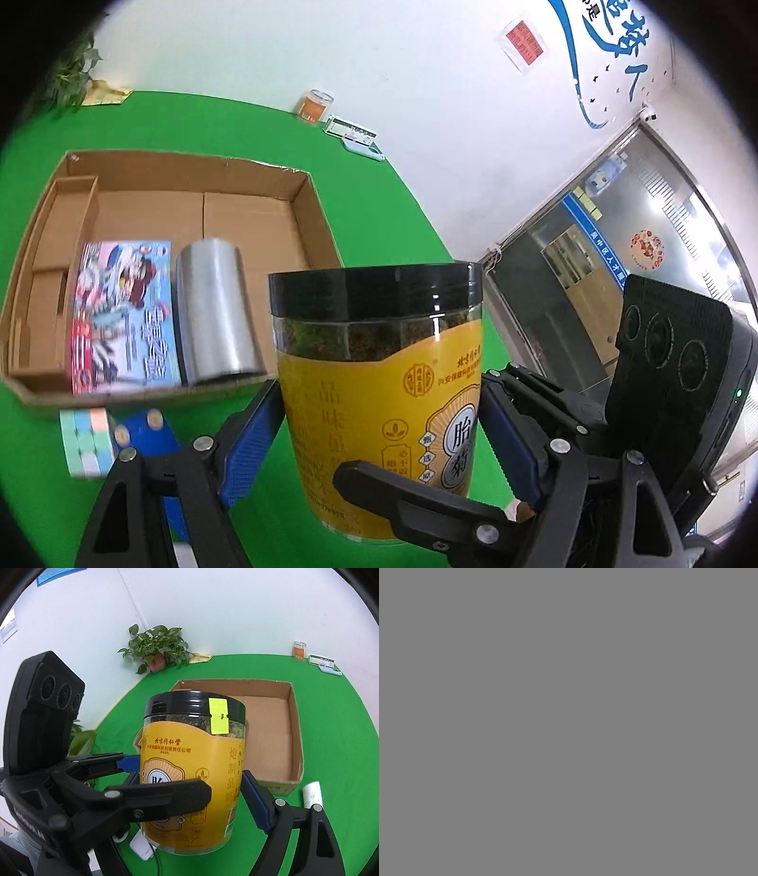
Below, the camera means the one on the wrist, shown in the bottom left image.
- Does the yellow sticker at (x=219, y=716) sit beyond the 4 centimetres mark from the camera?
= yes
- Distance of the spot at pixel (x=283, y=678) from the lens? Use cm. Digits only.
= 60.0
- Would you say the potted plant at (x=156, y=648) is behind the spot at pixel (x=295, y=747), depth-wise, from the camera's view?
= yes
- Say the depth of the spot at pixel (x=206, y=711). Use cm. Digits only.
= 8.8
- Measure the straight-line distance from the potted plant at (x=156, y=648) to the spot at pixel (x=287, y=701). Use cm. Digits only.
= 82.7
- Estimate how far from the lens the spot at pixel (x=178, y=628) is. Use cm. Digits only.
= 81.1
